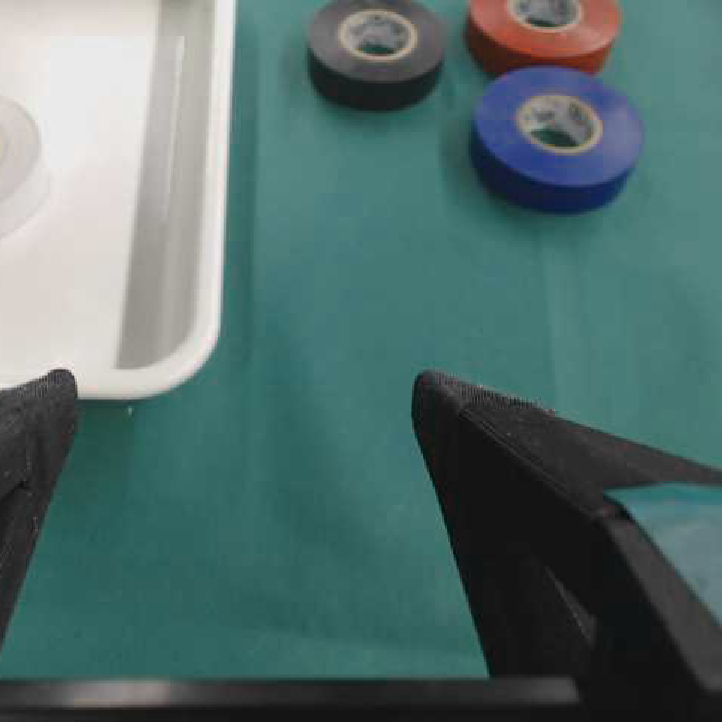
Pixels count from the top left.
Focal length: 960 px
Teleop here, how wide is the blue tape roll at 558,139 so I can set the jaws, in cm? Just the number.
7.3

what is distance between the blue tape roll at 558,139 and the black tape roll at 378,51
I need it in cm. Just the number.
9.9

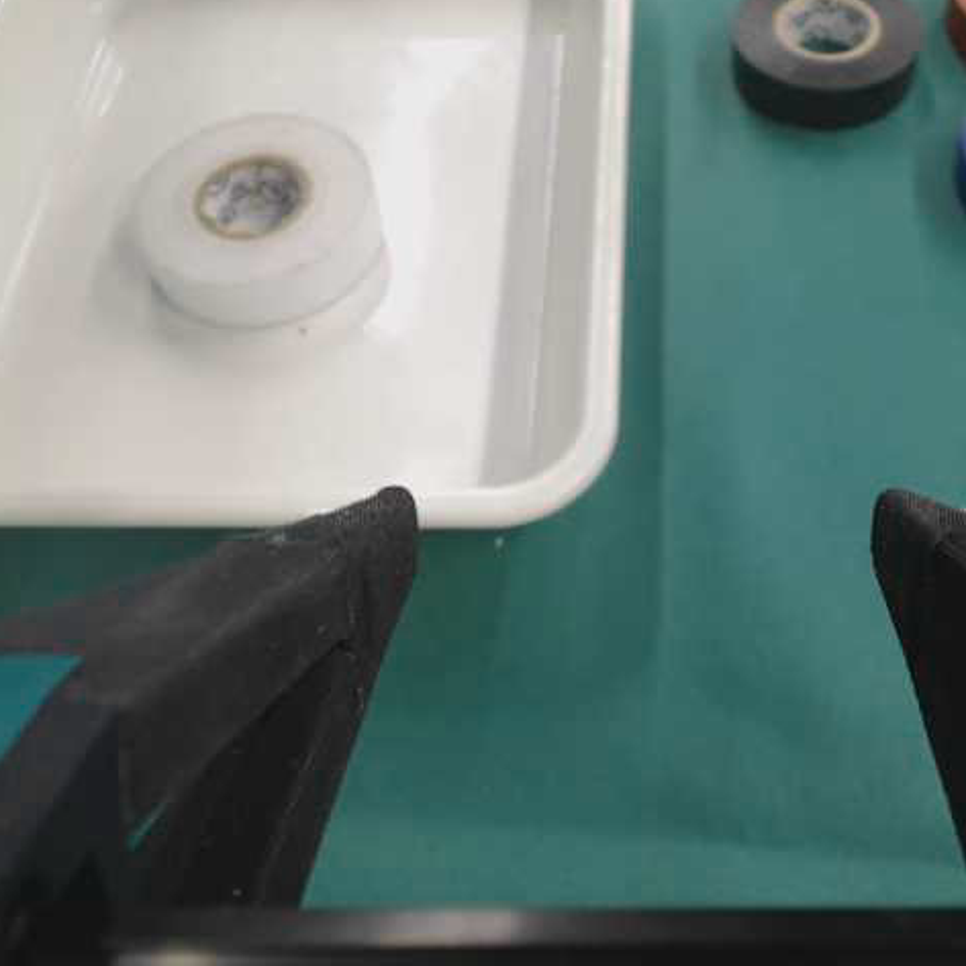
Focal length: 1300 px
Teleop here, how wide is the white tape roll at 258,225 so I can set the jaws, in cm? Just the number.
7.4

what is distance between the white tape roll at 258,225 and the black tape roll at 826,58
I need it in cm. Just the number.
20.1

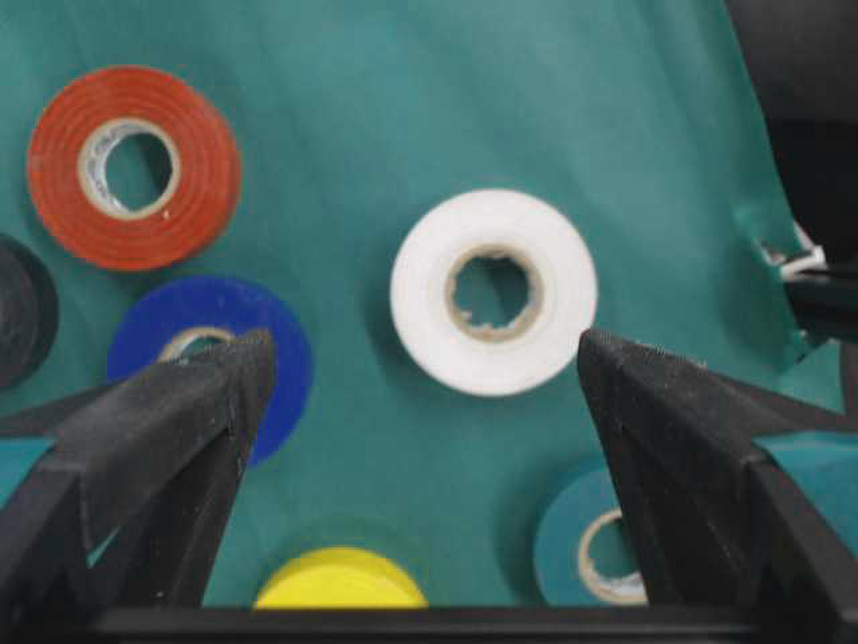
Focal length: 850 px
what is distance between the white tape roll at 484,361 and the blue roll at 224,307
I need it in cm. Just the number.
9.9

